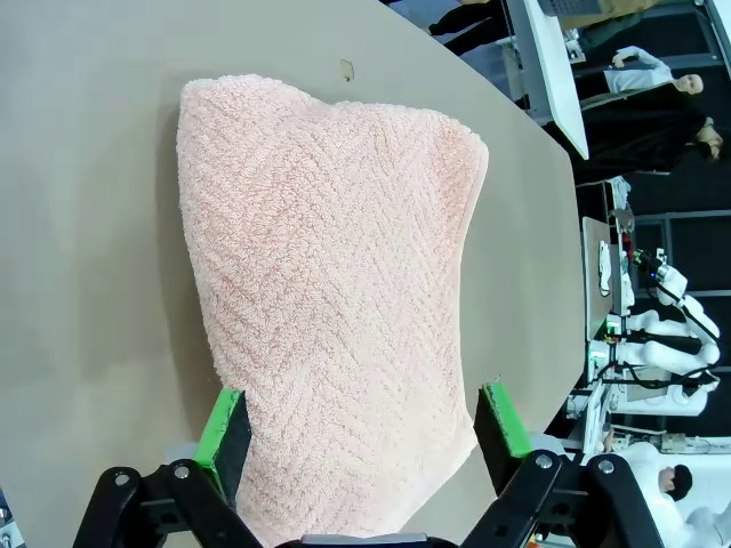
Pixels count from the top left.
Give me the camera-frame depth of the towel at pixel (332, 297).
The camera is 201 mm from the towel at pixel (332, 297).
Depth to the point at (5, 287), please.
It's about 124 mm away.
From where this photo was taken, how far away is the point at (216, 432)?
The point at (216, 432) sits about 110 mm away.
